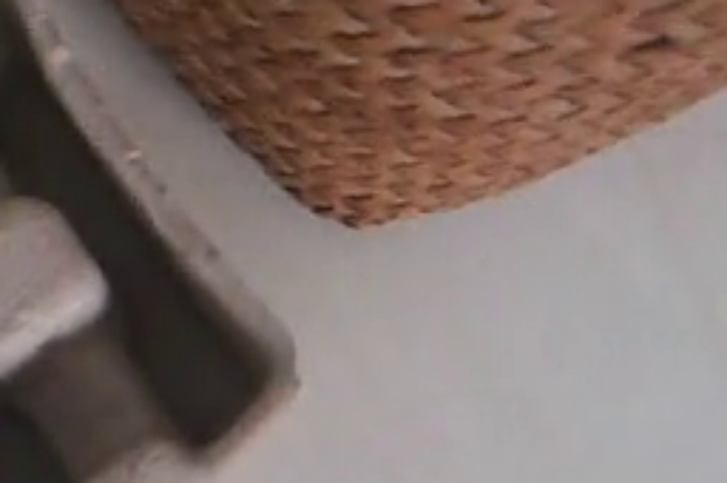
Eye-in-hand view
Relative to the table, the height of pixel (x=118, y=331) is 3.4 cm.
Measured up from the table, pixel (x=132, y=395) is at 3.8 cm.
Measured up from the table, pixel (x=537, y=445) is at 0.0 cm.
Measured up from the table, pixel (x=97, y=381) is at 3.6 cm.
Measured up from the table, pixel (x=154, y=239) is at 4.3 cm.
